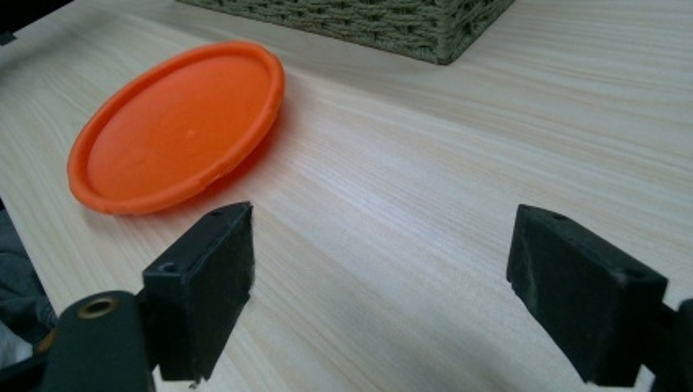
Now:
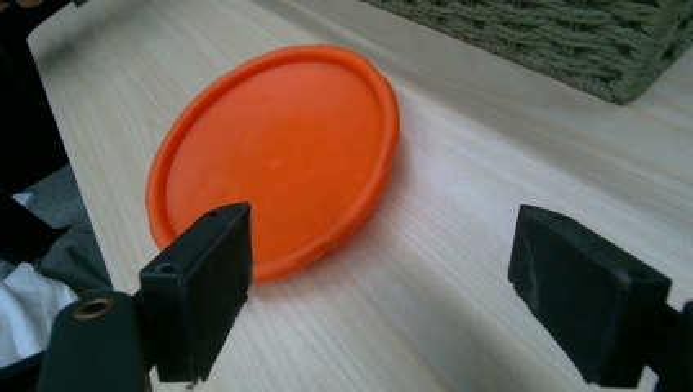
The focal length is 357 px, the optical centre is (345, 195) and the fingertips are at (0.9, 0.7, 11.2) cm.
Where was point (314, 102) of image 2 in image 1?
[222, 85]
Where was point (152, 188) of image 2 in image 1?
[74, 163]
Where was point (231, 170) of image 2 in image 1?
[149, 143]
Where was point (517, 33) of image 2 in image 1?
[371, 23]
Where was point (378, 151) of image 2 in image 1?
[266, 100]
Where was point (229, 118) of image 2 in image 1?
[148, 105]
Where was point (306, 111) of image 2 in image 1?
[215, 93]
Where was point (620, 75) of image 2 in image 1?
[436, 42]
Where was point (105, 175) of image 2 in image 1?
[23, 168]
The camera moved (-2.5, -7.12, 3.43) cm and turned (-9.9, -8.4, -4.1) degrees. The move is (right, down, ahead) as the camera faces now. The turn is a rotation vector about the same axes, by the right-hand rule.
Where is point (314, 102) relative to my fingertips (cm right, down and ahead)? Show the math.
Same point in image 1: (222, 85)
Lens distortion: small
Without the rotation = (222, 85) rotated by (9.9, 8.4, 4.1) degrees = (282, 12)
Parallax in y = 12 - 102 = -90 px
Pixels from centre = 12 - 195 = -183 px
Depth = (focal length * move down - pixels from centre * move ahead) / parallax = (357 * (-7.12) - (-183) * 3.43) / (-90) = (-2541.84 - (-627.69)) / (-90) = -1914.15 / (-90) = 21.3 cm
Right of the camera = (x - centre x) * depth / focal length = (314 - 345) * 21.3 / 357 = -1.8 cm
Down from the camera = (y - centre y) * depth / focal length = (102 - 195) * 21.3 / 357 = -5.5 cm
From the fingertips = (right, down, depth) - fingertips = (-1.8, -5.5, 21.3) - (0.9, 0.7, 11.2) = (-2.7, -6.2, 10.1) cm
Is that point where the fingertips would close? no
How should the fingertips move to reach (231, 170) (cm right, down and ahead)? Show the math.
Same point in image 1: (149, 143)
Lens distortion: small
Without the rotation = (149, 143) rotated by (9.9, 8.4, 4.1) degrees = (212, 71)
Parallax in y = 71 - 170 = -99 px
Pixels from centre = 71 - 195 = -124 px
Depth = (focal length * move down - pixels from centre * move ahead) / parallax = (357 * (-7.12) - (-124) * 3.43) / (-99) = (-2541.84 - (-425.32)) / (-99) = -2116.52 / (-99) = 21.4 cm
Right of the camera = (x - centre x) * depth / focal length = (231 - 345) * 21.4 / 357 = -6.8 cm
Down from the camera = (y - centre y) * depth / focal length = (170 - 195) * 21.4 / 357 = -1.5 cm
From the fingertips = (right, down, depth) - fingertips = (-6.8, -1.5, 21.4) - (0.9, 0.7, 11.2) = (-7.7, -2.2, 10.2) cm
Is that point where the fingertips would close? no
